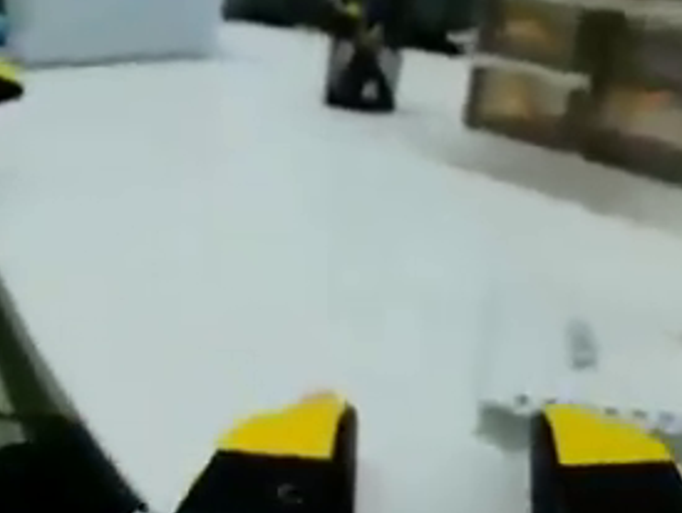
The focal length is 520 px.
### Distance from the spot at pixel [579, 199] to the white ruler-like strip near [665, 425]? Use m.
0.230 m

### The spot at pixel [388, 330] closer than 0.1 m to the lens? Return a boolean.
false

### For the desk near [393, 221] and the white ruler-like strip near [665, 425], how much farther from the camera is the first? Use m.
0.154 m

